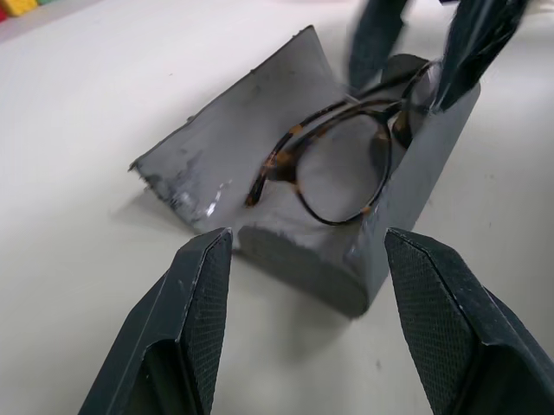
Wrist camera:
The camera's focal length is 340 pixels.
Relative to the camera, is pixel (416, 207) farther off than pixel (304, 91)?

no

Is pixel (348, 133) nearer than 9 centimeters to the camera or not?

no

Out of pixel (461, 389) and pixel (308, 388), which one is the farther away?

pixel (308, 388)

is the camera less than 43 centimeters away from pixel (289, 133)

yes

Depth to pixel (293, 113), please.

approximately 20.7 centimeters

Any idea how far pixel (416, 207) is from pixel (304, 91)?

approximately 10.6 centimeters

